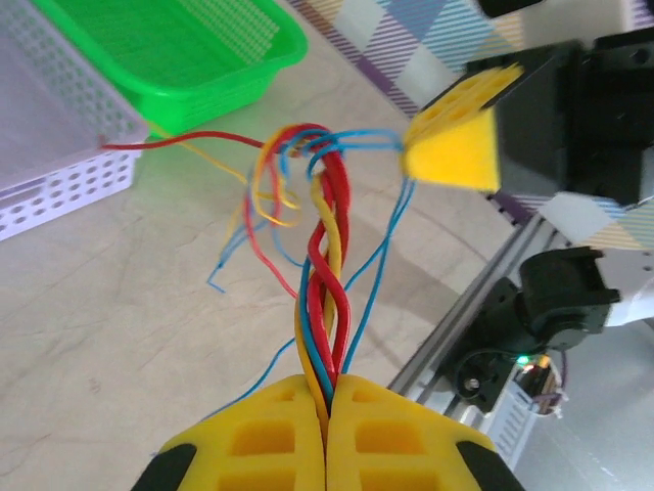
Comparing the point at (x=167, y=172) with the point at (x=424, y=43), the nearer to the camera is the point at (x=167, y=172).
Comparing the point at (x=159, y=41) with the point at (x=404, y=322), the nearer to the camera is the point at (x=404, y=322).
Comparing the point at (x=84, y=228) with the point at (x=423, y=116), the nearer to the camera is the point at (x=423, y=116).
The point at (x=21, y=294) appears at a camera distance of 12.2 in.
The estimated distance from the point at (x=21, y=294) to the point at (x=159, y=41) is 14.8 in.
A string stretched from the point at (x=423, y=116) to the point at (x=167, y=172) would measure 12.6 in.
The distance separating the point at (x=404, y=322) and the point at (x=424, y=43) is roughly 20.2 in.
